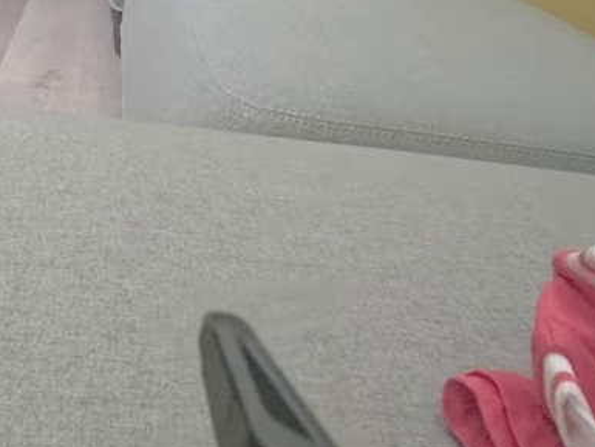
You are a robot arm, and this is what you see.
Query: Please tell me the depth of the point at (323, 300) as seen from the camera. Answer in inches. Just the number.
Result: 11.6
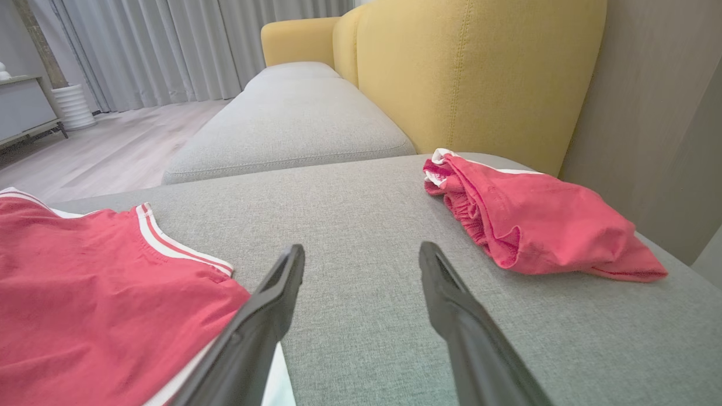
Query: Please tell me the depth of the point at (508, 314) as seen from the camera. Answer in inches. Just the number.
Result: 7.5
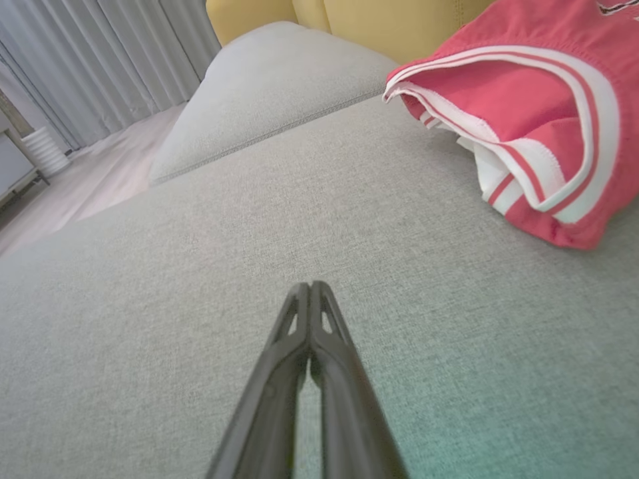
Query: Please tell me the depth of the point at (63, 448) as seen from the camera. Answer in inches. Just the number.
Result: 6.2
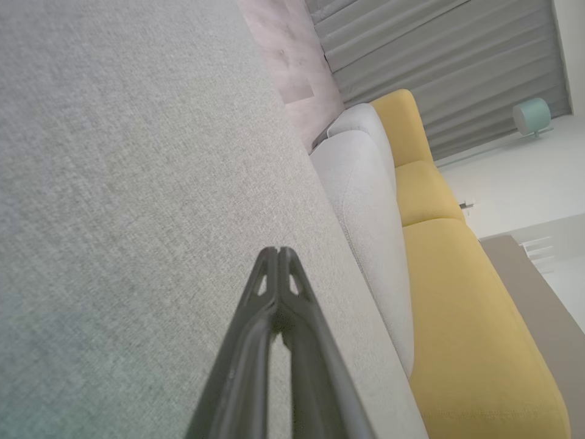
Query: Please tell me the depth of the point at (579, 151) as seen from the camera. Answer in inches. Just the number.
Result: 92.2
